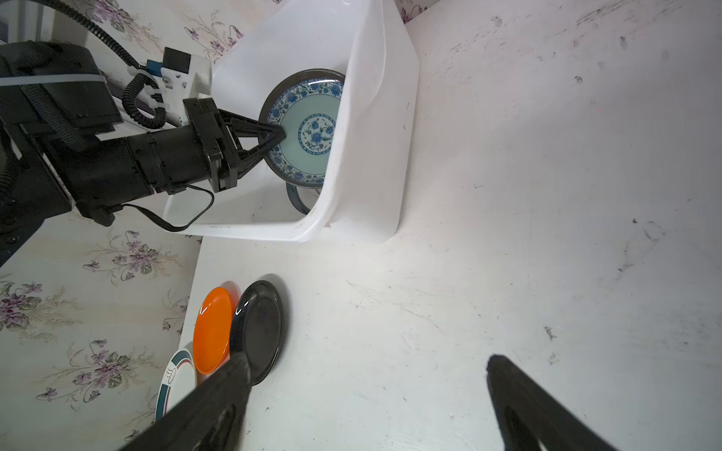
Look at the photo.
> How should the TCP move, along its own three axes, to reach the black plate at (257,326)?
Left: 7.3 in / down: 10.0 in / forward: 9.9 in.
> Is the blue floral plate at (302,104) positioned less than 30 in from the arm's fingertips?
Yes.
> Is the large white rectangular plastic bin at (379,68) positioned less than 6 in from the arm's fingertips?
No.
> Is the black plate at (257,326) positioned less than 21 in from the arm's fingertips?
Yes.
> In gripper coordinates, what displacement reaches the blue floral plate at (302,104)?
Left: 3.5 in / up: 2.7 in / forward: 12.7 in.
